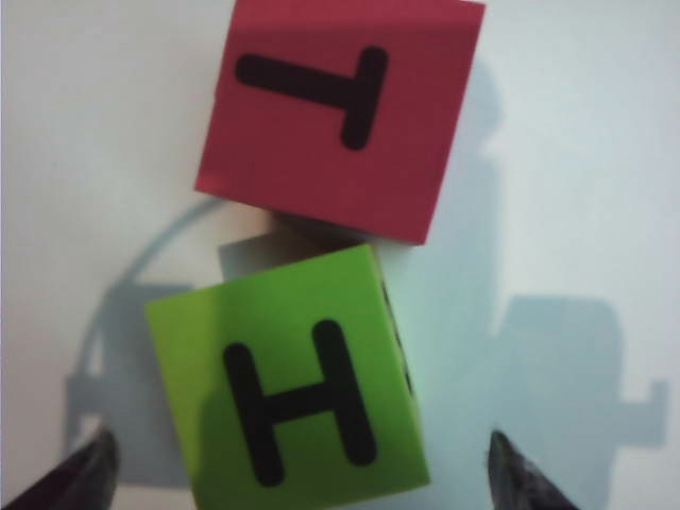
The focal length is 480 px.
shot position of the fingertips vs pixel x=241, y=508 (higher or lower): higher
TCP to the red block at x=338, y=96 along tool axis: 0.04 m
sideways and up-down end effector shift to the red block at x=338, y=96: right 0.01 m and up 0.06 m
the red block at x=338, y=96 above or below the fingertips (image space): above
